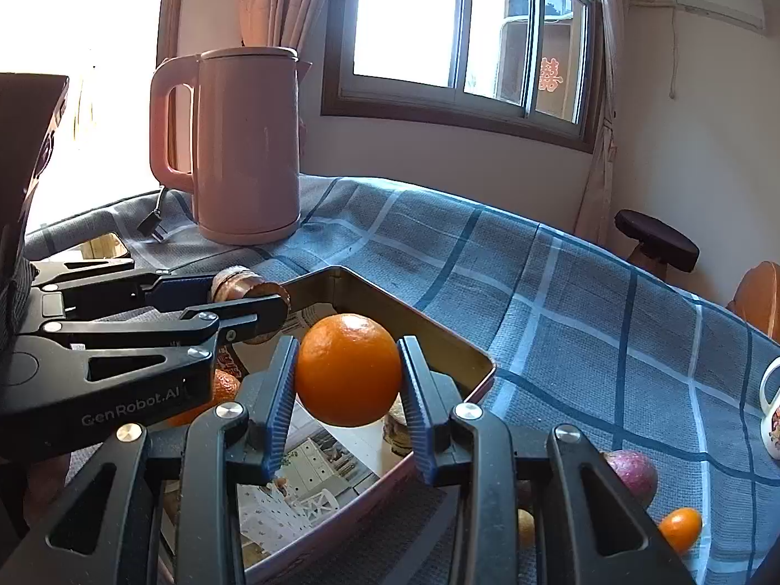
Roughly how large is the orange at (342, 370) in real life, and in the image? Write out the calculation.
Real span ~ 3.3 cm
Edges: (295, 370), (401, 370)
Span in pixels = 401 - 295 = 106 px
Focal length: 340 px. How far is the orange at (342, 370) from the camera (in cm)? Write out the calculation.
Depth = focal length * real span / span in pixels = 340 * 3.3 / 106 = 10.6 cm
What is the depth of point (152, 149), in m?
0.35
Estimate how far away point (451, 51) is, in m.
1.23
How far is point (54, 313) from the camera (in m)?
0.09
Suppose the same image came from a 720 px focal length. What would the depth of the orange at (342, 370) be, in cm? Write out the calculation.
Depth = focal length * real span / span in pixels = 720 * 3.3 / 106 = 22.4 cm
